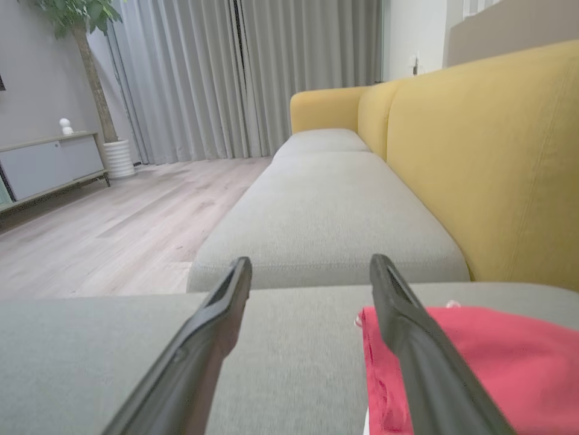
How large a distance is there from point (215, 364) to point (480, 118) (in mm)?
645

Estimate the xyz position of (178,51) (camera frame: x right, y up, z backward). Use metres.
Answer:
(-1.194, 1.791, -3.405)

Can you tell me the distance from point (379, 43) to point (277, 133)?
1415 mm

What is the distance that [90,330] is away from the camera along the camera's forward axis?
1.180 feet

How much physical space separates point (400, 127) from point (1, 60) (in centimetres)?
290.6

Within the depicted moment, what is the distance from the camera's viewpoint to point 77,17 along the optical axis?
8.893 feet

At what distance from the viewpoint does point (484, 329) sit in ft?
0.647

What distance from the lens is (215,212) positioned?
1.886 metres

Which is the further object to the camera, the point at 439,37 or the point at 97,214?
the point at 97,214

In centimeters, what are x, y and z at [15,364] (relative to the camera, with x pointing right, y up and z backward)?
(-29.3, -15.7, -30.9)

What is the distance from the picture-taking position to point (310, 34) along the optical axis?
3181 millimetres

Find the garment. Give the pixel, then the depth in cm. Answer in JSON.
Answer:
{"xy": [523, 374], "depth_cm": 17.1}

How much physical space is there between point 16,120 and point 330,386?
123.44 inches

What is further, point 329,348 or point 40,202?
point 40,202

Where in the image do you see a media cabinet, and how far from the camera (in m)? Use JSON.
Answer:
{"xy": [5, 176], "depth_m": 1.919}

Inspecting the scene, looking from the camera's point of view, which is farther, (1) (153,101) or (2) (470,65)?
(1) (153,101)

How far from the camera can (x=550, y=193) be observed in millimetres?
409

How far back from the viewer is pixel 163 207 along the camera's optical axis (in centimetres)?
208.7

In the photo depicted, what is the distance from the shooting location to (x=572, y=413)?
5.78 inches
